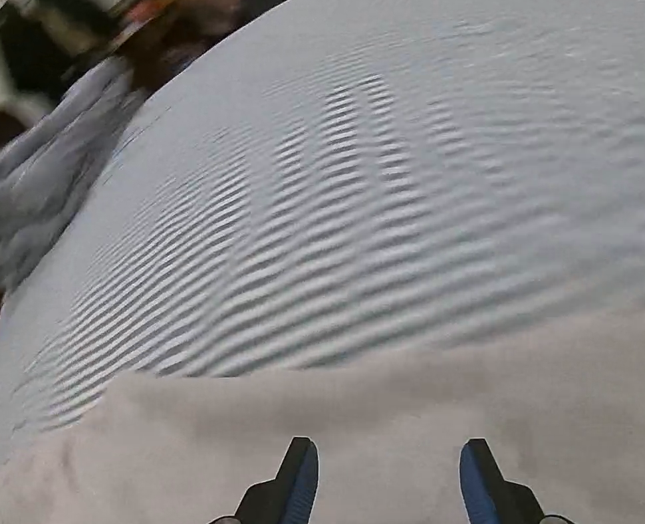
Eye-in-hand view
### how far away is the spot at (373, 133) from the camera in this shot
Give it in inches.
14.6 in

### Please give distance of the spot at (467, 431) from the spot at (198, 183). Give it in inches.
18.0 in

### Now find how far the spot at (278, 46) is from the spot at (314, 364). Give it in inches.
28.2 in

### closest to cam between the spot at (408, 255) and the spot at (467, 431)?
the spot at (467, 431)

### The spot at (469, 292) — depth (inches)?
8.9 in

